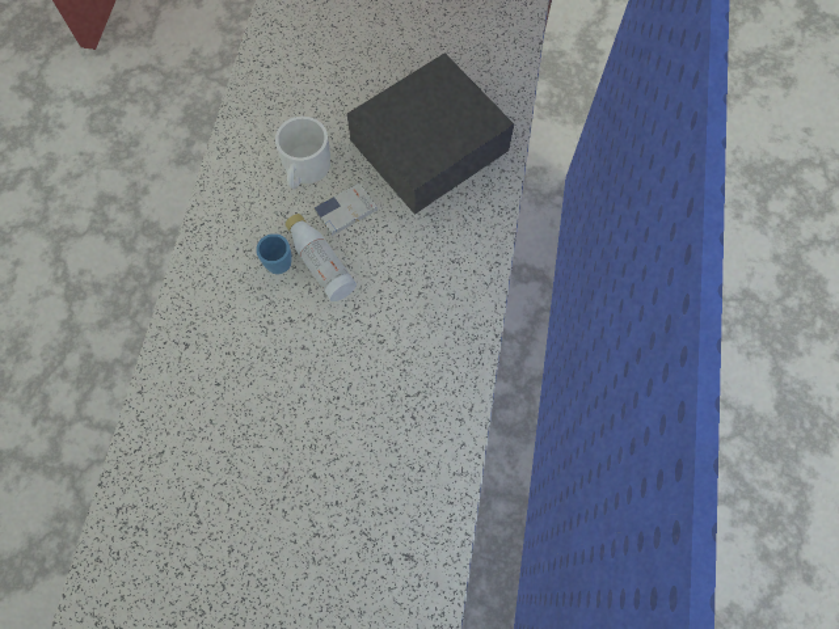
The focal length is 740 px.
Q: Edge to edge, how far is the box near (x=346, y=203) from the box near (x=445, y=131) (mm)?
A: 38mm
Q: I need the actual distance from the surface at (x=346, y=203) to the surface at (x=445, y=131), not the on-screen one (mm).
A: 189mm
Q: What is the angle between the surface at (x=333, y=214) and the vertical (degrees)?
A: 90°
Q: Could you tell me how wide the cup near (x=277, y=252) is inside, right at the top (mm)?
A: 41mm
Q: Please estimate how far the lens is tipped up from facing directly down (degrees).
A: 21°
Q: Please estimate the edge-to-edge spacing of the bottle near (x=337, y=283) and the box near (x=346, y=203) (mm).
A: 18mm
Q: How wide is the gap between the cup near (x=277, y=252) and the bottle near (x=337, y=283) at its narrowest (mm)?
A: 8mm
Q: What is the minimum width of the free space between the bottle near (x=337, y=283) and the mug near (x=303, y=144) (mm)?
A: 46mm
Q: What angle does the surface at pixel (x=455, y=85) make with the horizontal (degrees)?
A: 0°
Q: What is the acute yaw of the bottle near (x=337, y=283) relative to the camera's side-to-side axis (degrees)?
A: 56°
